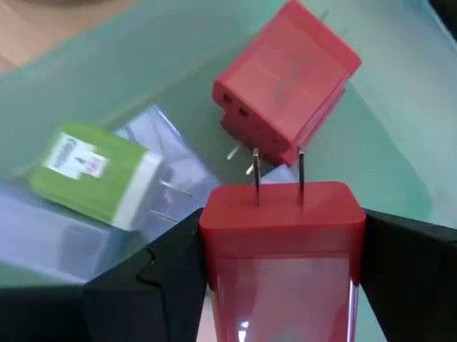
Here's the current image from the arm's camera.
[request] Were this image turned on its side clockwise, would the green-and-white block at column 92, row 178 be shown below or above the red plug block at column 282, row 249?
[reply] above
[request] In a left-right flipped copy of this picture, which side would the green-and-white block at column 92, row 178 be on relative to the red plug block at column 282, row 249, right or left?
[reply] right
